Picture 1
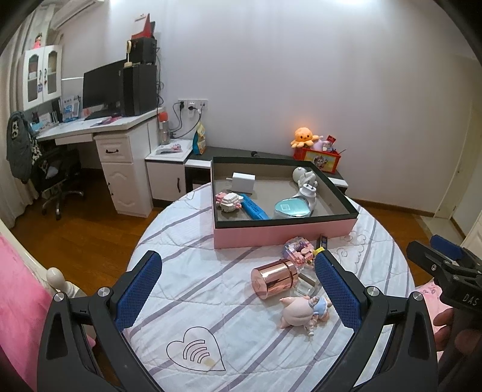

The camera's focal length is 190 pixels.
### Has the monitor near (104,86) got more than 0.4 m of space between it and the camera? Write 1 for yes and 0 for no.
1

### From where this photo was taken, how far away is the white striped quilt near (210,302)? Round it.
Approximately 0.22 m.

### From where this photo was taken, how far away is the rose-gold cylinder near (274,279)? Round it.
Approximately 0.22 m.

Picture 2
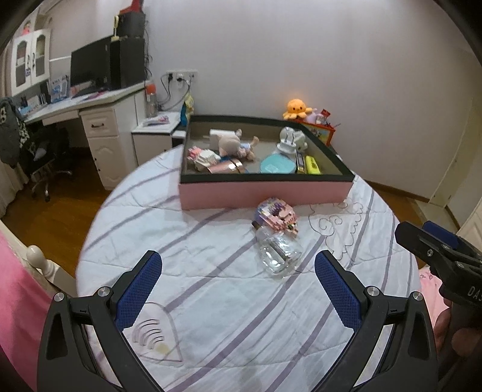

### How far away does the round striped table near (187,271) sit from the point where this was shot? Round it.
Approximately 0.19 m.

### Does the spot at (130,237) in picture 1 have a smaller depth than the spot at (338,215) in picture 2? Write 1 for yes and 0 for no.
0

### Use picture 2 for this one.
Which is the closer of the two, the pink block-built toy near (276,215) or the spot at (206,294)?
The spot at (206,294).

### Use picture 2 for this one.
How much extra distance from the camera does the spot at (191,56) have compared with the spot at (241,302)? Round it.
Approximately 0.87 m.

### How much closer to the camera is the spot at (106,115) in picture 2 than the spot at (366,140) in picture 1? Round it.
0.52 m.

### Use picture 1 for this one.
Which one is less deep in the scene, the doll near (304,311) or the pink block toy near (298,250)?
The doll.

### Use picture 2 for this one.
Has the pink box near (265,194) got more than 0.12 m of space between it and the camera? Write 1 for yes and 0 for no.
1

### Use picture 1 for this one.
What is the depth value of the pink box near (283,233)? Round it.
Approximately 0.30 m.

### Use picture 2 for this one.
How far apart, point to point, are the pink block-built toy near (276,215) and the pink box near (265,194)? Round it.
Approximately 0.04 m.

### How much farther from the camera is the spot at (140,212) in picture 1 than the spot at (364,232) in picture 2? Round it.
1.03 m.

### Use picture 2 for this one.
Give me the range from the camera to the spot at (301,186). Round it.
Approximately 0.26 m.

